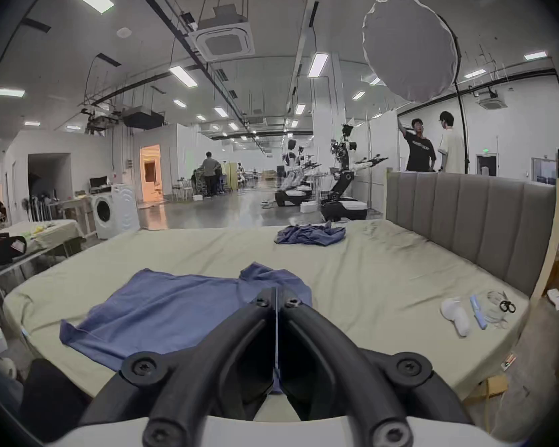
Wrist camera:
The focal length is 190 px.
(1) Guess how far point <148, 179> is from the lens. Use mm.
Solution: 6733 millimetres.
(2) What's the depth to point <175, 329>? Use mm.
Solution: 361 millimetres.
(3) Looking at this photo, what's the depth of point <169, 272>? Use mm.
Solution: 634 millimetres.
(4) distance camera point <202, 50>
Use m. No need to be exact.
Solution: 2.33 metres.
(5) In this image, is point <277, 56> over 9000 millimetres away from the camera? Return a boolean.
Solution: False
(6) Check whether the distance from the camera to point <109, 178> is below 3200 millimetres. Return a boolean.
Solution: False
